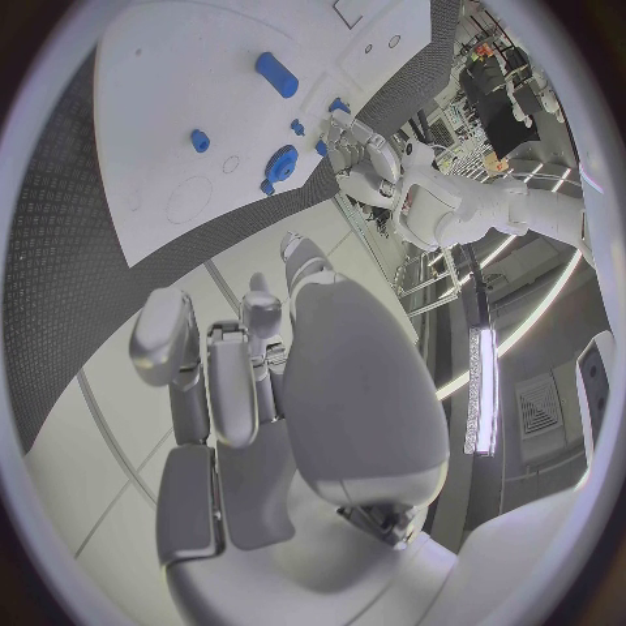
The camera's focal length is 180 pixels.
From where this photo was taken, how far away is the surface at (264, 162)? 0.232 meters
Out of the surface at (164, 423) and the surface at (183, 215), which one is the farther away? the surface at (164, 423)
Ranking the surface at (450, 369) and the surface at (155, 257) by distance from the camera, which comes out farther? the surface at (450, 369)
Tell me the distance from the viewpoint to the surface at (446, 352). 2.085 meters
Can you measure the surface at (164, 423) to the surface at (264, 162)? 1.432 meters
